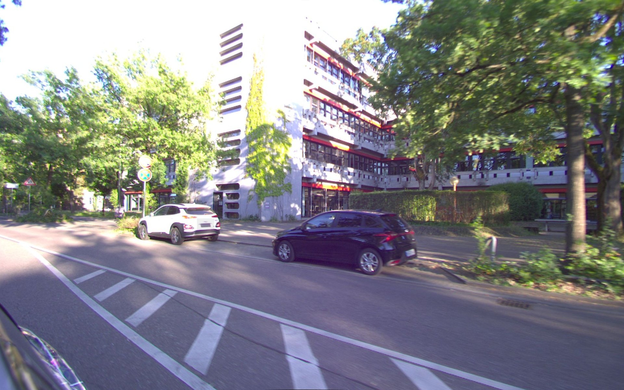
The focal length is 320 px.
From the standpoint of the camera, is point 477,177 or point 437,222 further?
point 477,177

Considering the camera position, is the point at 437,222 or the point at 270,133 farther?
the point at 270,133

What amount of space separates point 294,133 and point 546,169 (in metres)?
24.6

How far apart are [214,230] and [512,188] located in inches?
935

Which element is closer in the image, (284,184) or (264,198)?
(264,198)

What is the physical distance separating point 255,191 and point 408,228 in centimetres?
1800

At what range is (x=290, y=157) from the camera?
87.0 ft

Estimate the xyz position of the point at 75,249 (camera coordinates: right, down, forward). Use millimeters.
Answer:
(-7554, 1761, 10582)

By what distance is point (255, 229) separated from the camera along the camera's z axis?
1964 cm

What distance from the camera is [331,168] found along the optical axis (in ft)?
109

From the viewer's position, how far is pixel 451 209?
54.0 ft

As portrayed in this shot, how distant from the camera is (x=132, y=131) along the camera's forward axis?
14.5m

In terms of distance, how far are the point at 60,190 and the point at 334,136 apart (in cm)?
3816

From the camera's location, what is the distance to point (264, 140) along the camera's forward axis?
79.6 feet

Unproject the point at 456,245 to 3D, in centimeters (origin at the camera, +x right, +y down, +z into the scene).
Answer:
(575, 192, 1253)

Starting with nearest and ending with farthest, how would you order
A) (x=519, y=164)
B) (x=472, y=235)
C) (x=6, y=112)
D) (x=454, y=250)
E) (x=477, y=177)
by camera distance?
(x=454, y=250) < (x=472, y=235) < (x=6, y=112) < (x=477, y=177) < (x=519, y=164)

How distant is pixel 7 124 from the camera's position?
25.2 m

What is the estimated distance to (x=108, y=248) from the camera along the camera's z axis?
10.8 meters

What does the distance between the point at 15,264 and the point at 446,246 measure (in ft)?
42.2

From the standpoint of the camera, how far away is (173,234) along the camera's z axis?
12.4 m

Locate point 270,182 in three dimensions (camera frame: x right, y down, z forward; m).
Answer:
(-2.78, -0.86, 24.76)

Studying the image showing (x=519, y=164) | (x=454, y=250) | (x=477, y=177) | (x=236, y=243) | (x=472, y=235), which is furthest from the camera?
(x=519, y=164)

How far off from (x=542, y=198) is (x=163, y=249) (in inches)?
1081
